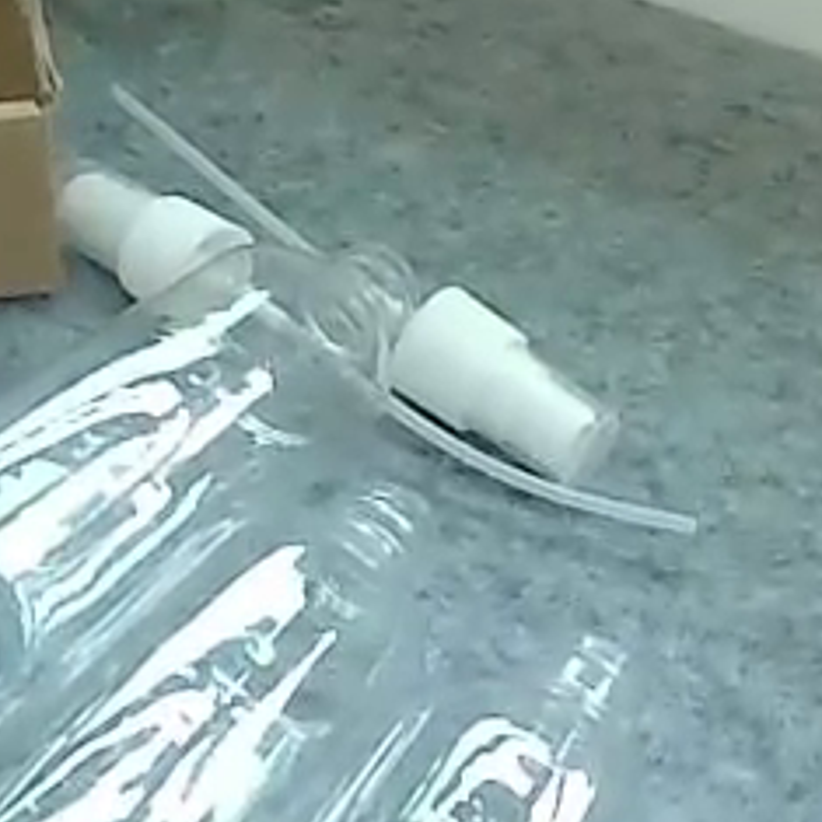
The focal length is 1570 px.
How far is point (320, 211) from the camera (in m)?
0.344
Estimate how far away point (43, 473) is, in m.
0.232
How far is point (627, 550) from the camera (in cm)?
28.5
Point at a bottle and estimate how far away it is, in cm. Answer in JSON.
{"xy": [1, 540], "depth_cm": 22.3}
